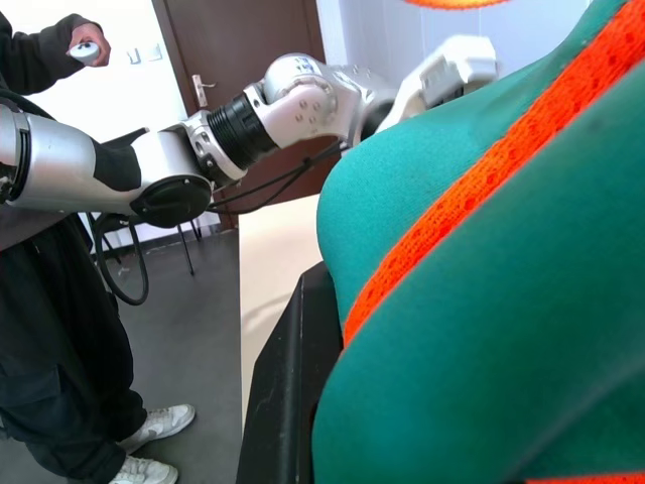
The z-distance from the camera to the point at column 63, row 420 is 32.1 inches.
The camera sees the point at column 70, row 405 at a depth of 31.9 inches.
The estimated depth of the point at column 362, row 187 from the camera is 2.9 inches.
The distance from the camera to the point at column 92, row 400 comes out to 33.2 inches.
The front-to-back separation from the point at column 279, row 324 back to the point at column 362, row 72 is 10.5 inches.
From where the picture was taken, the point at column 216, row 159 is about 13.2 inches away.
